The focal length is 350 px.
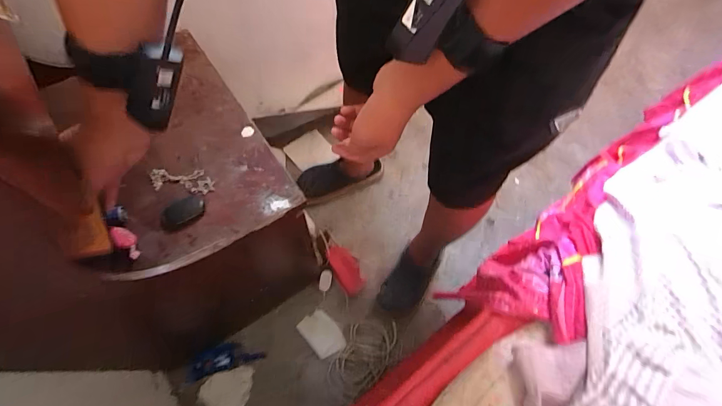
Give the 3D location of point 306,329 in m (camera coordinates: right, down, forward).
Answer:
(-0.136, 0.316, 0.875)

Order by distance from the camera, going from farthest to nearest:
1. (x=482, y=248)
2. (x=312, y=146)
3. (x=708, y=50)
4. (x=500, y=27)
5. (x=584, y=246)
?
(x=708, y=50)
(x=312, y=146)
(x=482, y=248)
(x=584, y=246)
(x=500, y=27)

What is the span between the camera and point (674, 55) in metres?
1.460

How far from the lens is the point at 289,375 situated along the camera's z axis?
0.825 meters

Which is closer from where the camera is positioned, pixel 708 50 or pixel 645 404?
pixel 645 404

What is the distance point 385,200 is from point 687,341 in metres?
0.691

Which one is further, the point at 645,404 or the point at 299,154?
the point at 299,154

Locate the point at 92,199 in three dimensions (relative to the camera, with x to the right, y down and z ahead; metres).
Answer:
(-0.286, -0.004, 0.378)

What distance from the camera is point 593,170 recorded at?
0.680 meters

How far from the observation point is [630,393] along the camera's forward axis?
1.231 feet

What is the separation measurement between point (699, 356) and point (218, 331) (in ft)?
2.834

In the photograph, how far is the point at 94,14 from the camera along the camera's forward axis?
0.883 ft

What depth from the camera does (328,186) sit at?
1.026 m

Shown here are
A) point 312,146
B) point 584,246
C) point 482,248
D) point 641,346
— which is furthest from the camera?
point 312,146

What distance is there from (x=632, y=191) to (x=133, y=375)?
0.982m

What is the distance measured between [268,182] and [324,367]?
522mm

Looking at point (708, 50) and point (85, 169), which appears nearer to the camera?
point (85, 169)

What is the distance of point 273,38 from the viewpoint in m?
0.847

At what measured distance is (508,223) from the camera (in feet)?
3.295

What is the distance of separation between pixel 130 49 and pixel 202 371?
741mm

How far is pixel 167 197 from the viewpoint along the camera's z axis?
0.512 metres

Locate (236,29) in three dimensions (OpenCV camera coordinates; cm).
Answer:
(-27.7, -38.6, 79.3)

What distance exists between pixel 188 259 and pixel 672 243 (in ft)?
2.265
